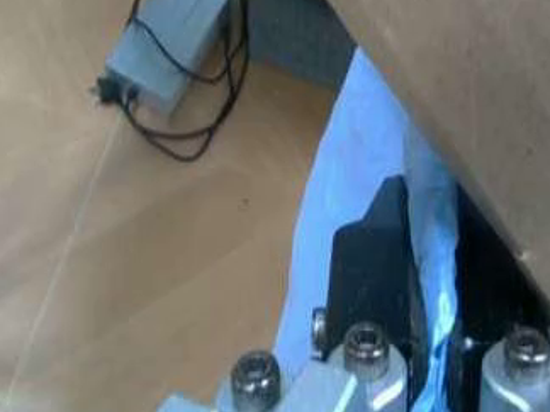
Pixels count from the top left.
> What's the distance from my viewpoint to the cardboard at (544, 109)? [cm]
Maybe 9.3 cm.
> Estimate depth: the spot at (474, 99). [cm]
Around 9.9 cm.
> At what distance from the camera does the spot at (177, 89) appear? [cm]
It's roughly 107.0 cm from the lens.
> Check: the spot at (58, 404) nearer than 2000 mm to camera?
Yep.
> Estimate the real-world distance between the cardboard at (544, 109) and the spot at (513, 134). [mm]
They're about 7 mm apart.
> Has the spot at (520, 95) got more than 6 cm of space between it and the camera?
Yep.
